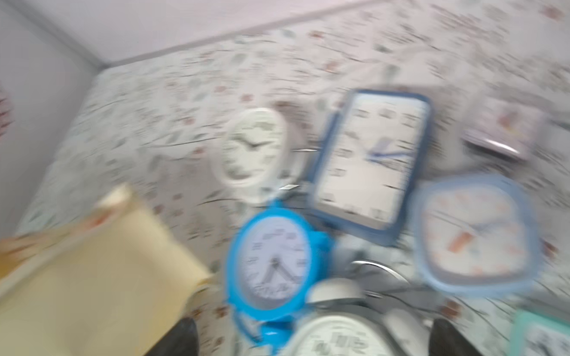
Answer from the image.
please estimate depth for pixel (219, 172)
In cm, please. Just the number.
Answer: 36.4
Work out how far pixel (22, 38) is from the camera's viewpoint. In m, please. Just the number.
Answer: 0.708
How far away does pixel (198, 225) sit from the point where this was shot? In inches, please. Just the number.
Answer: 16.5
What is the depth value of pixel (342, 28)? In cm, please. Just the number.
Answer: 43.6
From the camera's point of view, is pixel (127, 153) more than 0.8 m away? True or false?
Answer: False
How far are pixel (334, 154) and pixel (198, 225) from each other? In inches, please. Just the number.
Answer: 8.6
